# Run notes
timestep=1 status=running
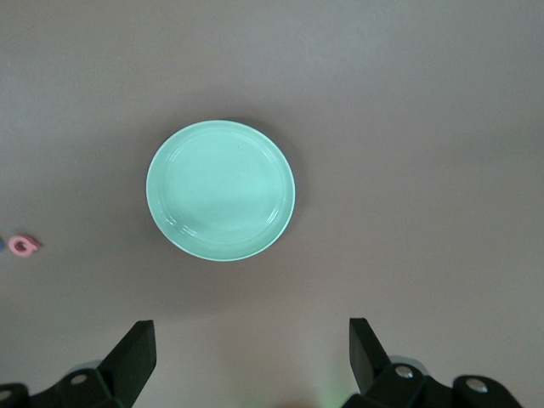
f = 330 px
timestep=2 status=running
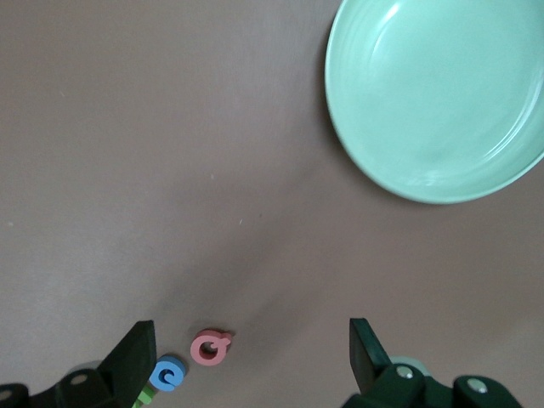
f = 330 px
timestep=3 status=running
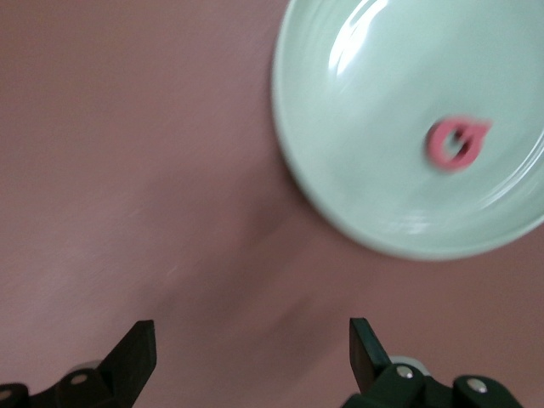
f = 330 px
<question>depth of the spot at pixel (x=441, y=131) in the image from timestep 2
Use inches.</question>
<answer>Depth: 10.7 inches.</answer>
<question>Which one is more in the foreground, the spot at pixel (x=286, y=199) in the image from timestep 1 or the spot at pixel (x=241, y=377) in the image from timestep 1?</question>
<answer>the spot at pixel (x=286, y=199) in the image from timestep 1</answer>
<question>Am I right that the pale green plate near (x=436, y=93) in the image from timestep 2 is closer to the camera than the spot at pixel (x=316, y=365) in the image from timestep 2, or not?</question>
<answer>Yes.</answer>
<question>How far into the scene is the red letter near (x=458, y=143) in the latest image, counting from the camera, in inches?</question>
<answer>Somewhere near 8.0 inches.</answer>
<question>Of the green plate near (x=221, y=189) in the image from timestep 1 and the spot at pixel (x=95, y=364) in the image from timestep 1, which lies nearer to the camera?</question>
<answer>Pretty sure it's the green plate near (x=221, y=189) in the image from timestep 1.</answer>
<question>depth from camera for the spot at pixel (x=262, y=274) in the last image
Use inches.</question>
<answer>Close to 8.7 inches.</answer>
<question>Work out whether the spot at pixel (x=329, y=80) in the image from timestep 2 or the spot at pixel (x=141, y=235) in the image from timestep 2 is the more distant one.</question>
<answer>The spot at pixel (x=141, y=235) in the image from timestep 2 is more distant.</answer>
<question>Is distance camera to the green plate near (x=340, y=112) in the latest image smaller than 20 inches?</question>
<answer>Yes.</answer>
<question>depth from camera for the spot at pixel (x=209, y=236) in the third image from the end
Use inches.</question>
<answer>Roughly 18.8 inches.</answer>
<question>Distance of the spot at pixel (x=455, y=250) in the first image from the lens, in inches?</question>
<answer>20.1 inches or so.</answer>
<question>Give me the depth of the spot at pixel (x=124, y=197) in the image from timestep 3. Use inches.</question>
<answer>It's 8.2 inches away.</answer>
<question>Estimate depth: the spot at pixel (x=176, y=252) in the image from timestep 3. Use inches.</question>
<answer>About 8.5 inches.</answer>
